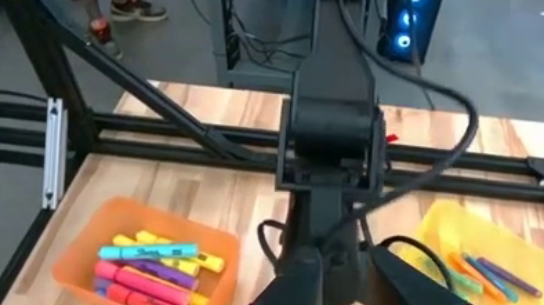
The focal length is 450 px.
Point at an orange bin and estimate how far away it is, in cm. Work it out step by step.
Pixel: (124, 217)
Opposite edges: (78, 237), (232, 298)
Apparent span = √((232 − 78)² + (298 − 237)²) = 166 px
Actual span ≈ 19.9 cm
Distance from the camera = focal length × actual span ÷ apparent span = 450 × 19.9 ÷ 166 = 53.9 cm
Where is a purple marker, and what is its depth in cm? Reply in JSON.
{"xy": [149, 267], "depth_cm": 54.8}
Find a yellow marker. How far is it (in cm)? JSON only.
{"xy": [210, 261], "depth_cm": 56.5}
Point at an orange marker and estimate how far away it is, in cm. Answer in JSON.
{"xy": [456, 260], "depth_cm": 60.4}
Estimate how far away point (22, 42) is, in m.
0.545
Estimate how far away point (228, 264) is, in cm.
57.0
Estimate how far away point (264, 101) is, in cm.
79.1
